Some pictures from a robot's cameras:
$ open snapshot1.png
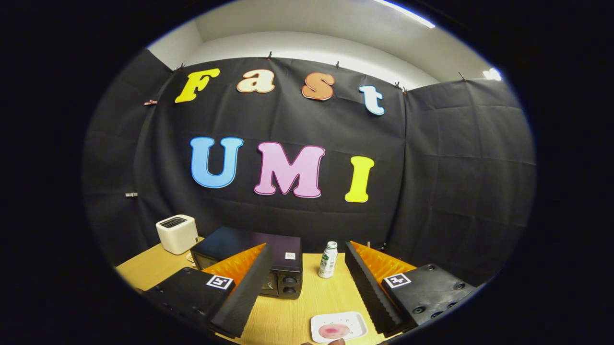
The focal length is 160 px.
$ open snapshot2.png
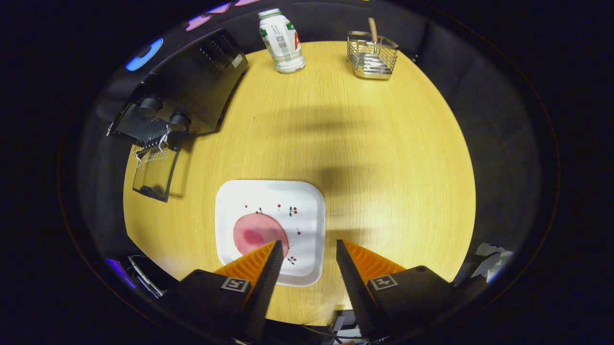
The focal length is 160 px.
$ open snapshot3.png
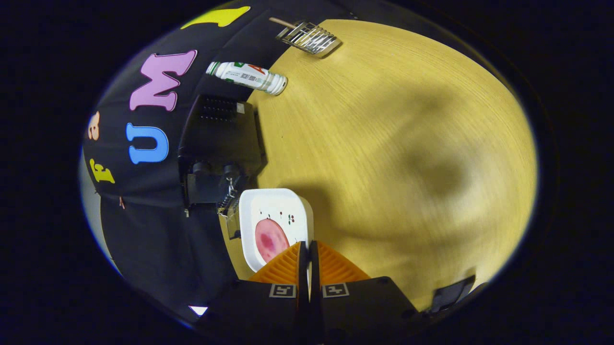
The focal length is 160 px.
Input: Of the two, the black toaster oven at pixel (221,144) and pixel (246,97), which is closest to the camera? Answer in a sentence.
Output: Looking at the black toaster oven at pixel (221,144) and pixel (246,97), the camera sits closer to the black toaster oven at pixel (221,144).
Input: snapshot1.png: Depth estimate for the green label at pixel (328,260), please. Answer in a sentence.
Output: The green label at pixel (328,260) has a depth from the camera of 508 mm.
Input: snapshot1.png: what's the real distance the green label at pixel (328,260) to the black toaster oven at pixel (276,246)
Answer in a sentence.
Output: A string stretched from the green label at pixel (328,260) to the black toaster oven at pixel (276,246) would measure 206 mm.
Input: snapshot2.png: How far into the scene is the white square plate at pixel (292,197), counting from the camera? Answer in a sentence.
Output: The distance from the camera to the white square plate at pixel (292,197) is 200 mm.
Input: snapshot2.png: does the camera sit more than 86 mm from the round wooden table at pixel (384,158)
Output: yep
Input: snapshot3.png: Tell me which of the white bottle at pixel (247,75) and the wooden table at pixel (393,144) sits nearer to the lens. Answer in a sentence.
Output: When the white bottle at pixel (247,75) and the wooden table at pixel (393,144) are compared by distance to the camera, the closer is the wooden table.
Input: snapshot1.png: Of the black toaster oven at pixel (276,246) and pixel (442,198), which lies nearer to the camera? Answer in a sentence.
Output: Looking at the black toaster oven at pixel (276,246) and pixel (442,198), the camera sits closer to the black toaster oven at pixel (276,246).
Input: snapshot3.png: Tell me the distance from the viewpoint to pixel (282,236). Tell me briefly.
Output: The depth of pixel (282,236) is 184 mm.
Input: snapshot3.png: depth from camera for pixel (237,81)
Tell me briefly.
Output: The depth of pixel (237,81) is 250 mm.
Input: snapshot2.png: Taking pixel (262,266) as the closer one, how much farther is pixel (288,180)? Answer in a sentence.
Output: The depth of pixel (288,180) minus the depth of pixel (262,266) comes out to 116 mm.
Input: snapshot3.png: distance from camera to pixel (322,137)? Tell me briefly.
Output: Measured from the camera, pixel (322,137) is 227 mm away.
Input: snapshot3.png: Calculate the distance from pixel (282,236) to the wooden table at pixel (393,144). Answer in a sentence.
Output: Pixel (282,236) and the wooden table at pixel (393,144) are 180 mm apart.
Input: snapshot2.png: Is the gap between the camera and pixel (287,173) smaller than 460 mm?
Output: yep
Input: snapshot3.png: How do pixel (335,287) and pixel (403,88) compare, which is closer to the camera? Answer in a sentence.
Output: Comparing pixel (335,287) and pixel (403,88), the smaller distance from the camera belongs to pixel (335,287).
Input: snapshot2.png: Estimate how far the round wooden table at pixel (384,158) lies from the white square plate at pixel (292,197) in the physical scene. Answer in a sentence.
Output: The 3D distance between the white square plate at pixel (292,197) and the round wooden table at pixel (384,158) comes to 133 mm.
